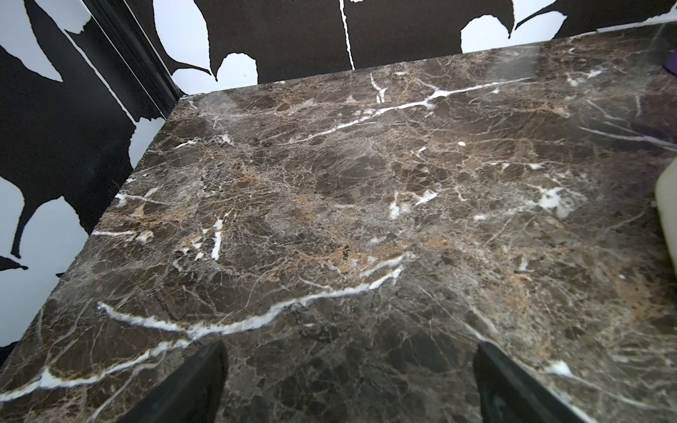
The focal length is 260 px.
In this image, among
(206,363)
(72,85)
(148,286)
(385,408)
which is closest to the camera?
(206,363)

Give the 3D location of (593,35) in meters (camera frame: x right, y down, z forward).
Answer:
(0.330, -0.213, 0.323)

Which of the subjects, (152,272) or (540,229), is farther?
(152,272)

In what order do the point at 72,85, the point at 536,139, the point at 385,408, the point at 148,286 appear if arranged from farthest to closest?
1. the point at 72,85
2. the point at 536,139
3. the point at 148,286
4. the point at 385,408

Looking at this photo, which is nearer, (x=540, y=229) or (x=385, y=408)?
(x=385, y=408)

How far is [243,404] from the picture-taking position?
145mm

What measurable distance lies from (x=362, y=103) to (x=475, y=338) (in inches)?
9.91

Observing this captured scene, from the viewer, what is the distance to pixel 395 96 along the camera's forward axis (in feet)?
0.998

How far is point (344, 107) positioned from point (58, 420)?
0.328 metres

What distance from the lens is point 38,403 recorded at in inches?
6.39

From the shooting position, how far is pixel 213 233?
22.3 cm

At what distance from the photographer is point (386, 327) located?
0.517 feet

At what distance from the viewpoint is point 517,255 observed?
17.1 cm

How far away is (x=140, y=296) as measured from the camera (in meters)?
0.196

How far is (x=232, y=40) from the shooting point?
37.5 cm

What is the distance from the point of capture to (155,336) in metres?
0.176

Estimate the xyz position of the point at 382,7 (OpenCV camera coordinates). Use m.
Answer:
(0.060, -0.255, 0.339)

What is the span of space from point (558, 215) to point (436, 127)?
0.422 ft

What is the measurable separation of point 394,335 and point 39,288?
1.118 feet

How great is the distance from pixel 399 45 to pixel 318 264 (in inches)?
13.23

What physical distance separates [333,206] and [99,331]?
187 millimetres

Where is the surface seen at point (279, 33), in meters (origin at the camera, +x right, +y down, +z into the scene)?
(-0.084, -0.240, 0.368)

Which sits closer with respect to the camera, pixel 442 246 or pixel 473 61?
pixel 442 246
